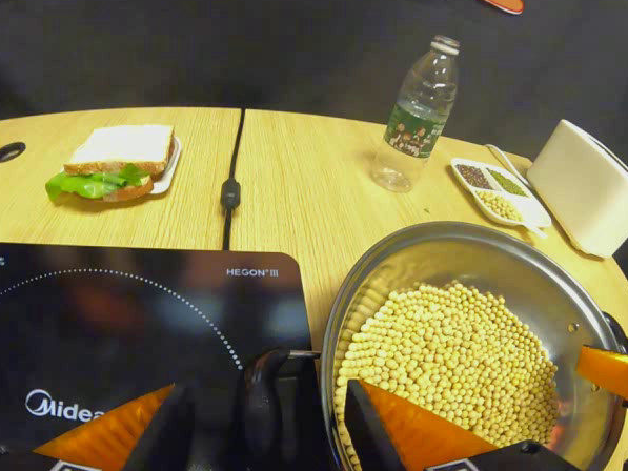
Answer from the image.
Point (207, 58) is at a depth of 48.8 cm.
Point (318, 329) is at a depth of 23.8 cm.
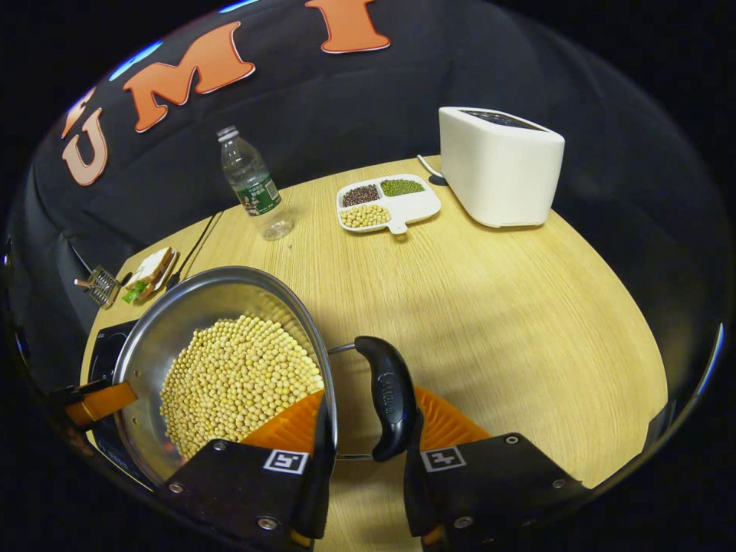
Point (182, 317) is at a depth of 22.2 cm.
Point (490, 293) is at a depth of 23.1 cm.
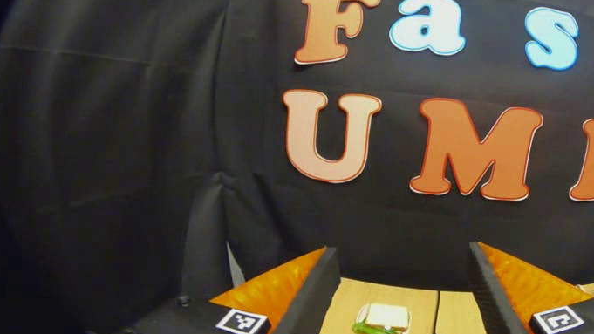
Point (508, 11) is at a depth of 51.8 cm.
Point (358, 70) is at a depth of 80.4 cm.
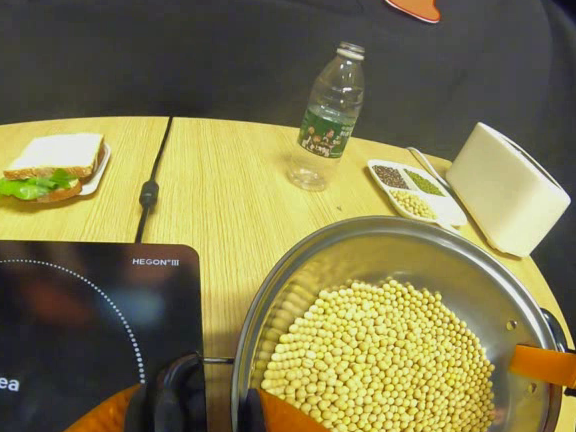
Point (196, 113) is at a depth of 58.6 cm.
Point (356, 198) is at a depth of 44.2 cm.
